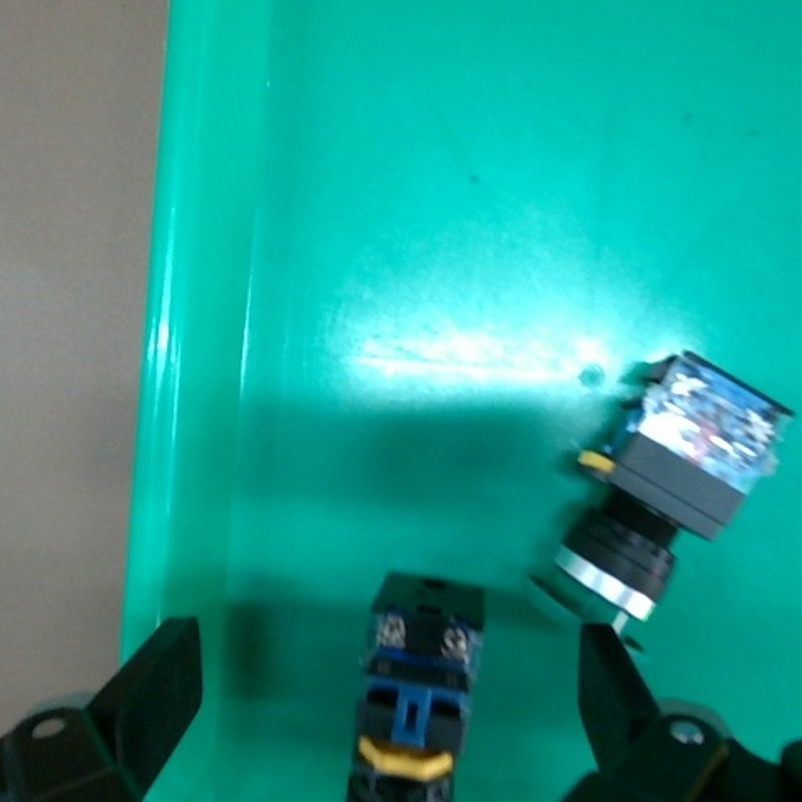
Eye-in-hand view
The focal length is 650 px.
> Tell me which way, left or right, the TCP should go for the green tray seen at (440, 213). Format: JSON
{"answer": "right"}
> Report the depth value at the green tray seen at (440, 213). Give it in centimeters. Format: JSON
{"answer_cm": 19.7}
